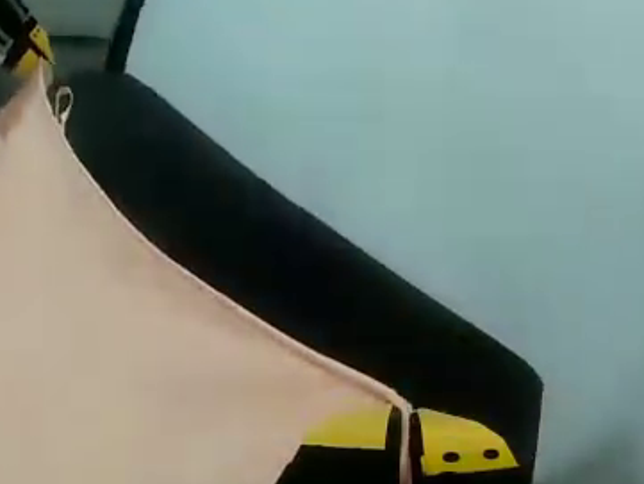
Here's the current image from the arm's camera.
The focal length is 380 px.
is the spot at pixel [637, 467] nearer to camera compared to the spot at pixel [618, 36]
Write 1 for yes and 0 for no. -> 0
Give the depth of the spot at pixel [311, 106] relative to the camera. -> 60.1 centimetres
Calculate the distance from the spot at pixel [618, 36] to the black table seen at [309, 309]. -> 51.7 centimetres
